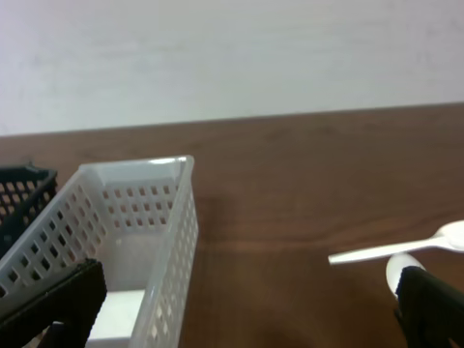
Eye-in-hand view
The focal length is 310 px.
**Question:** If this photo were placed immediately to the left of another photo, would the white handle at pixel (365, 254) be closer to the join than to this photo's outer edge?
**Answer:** Yes.

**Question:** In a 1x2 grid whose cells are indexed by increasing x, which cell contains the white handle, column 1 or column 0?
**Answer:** Column 1.

